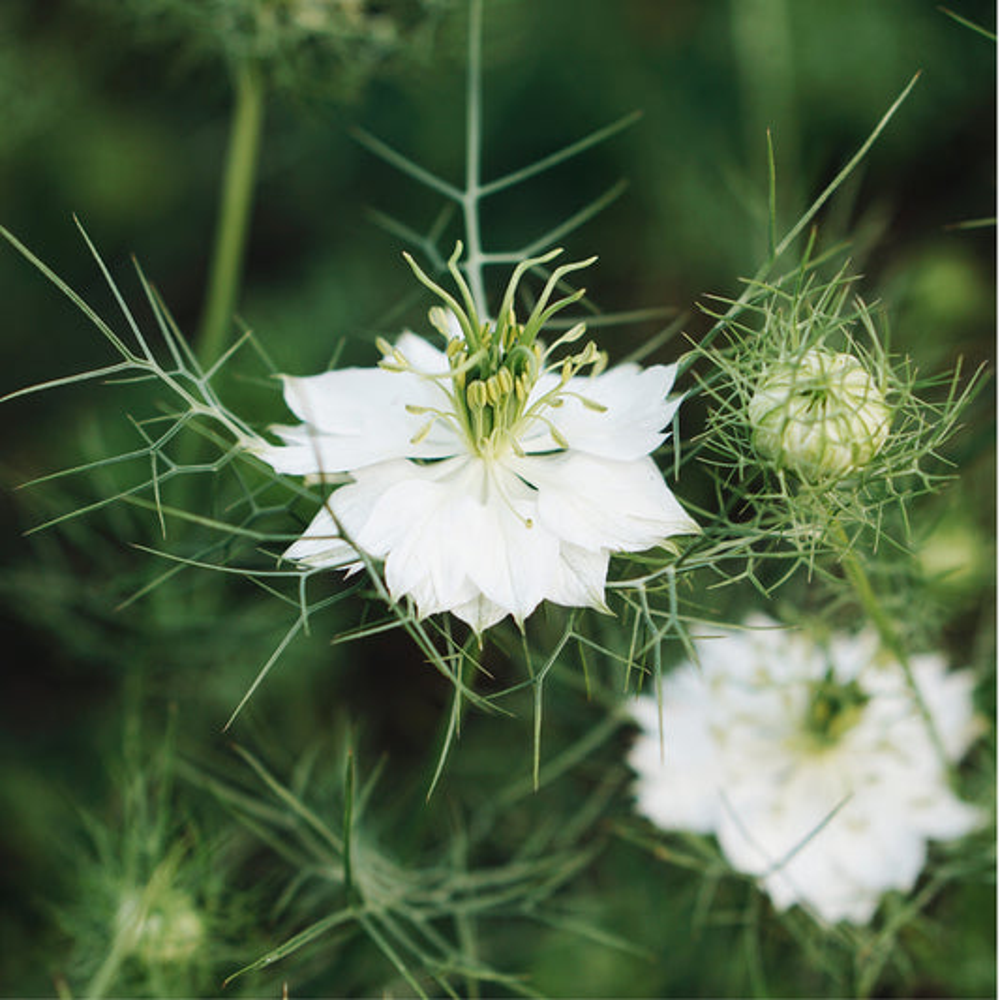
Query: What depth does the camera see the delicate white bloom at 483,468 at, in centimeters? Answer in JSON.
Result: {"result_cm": 16.5}
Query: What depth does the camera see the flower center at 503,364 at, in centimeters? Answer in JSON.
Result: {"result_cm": 16.0}
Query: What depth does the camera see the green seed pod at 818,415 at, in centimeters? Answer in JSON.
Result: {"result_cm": 15.4}
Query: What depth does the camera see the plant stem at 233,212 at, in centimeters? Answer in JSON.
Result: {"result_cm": 23.3}
